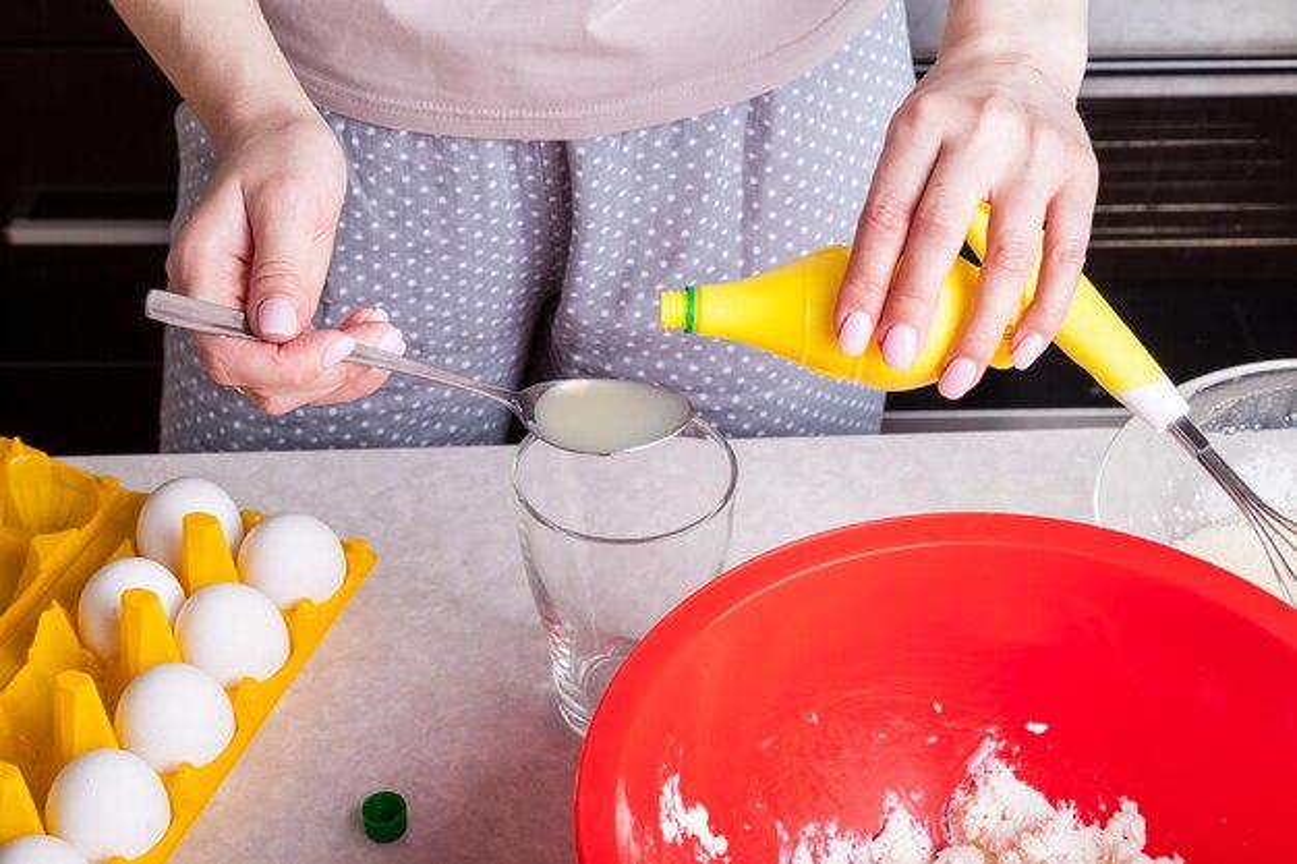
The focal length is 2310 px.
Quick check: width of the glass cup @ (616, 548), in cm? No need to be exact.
8 centimeters
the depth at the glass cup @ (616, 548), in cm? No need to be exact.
80 centimeters
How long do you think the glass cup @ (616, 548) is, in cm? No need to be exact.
11 centimeters
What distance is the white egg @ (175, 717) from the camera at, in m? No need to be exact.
0.81 meters
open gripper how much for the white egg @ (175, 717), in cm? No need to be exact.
4 centimeters
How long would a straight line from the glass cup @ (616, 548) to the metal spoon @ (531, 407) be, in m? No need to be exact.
0.09 meters
